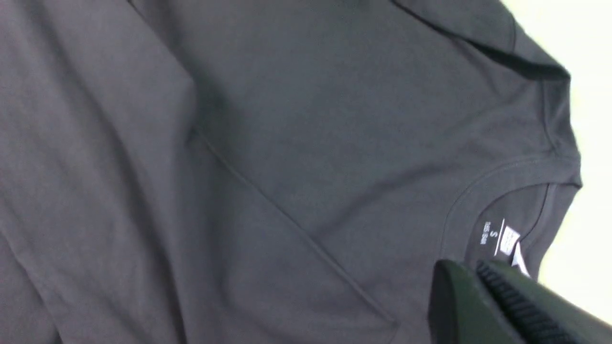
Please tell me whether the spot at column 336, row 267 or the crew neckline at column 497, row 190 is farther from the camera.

The crew neckline at column 497, row 190 is farther.

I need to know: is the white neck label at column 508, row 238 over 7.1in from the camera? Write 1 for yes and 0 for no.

1

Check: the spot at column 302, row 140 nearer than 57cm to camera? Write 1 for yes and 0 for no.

1

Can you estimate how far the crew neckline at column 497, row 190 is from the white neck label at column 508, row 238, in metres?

I get 0.043m.

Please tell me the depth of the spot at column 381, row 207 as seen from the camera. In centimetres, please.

It's 35.7cm away.

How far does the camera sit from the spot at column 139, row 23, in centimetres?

I'd estimate 33.4cm.

